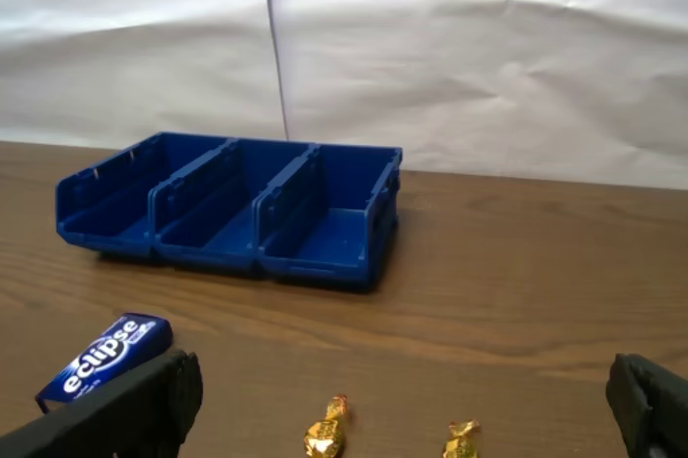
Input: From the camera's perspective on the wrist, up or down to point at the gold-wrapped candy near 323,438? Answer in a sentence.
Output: Camera frame says down.
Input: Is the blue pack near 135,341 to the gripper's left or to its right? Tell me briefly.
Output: Left, that's it.
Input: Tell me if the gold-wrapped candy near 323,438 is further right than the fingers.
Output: No
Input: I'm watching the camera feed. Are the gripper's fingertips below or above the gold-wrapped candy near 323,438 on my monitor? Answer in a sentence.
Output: In the camera image, the gripper's fingertips are above the gold-wrapped candy near 323,438.
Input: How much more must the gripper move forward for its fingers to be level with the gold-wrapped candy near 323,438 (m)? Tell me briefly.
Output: 0.093 m more.
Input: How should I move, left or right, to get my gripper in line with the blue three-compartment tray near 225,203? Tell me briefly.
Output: Left, judging by the image.
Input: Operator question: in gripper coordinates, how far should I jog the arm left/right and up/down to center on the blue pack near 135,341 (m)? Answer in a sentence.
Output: Aligning the claw with the blue pack near 135,341 in the gripper's own frame takes 0.190 m to the left and 0.141 m down.
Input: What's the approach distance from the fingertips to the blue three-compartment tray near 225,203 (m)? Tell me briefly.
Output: 0.347 m in the pointing direction.
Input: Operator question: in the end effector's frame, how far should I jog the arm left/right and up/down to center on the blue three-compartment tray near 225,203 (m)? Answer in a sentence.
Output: Move 0.204 m to the left and 0.134 m down.
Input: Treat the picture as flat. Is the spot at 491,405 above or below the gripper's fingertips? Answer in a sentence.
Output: In the picture, the spot at 491,405 is below the gripper's fingertips.
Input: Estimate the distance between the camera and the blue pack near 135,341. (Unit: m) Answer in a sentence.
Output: Its depth is about 0.299 m.
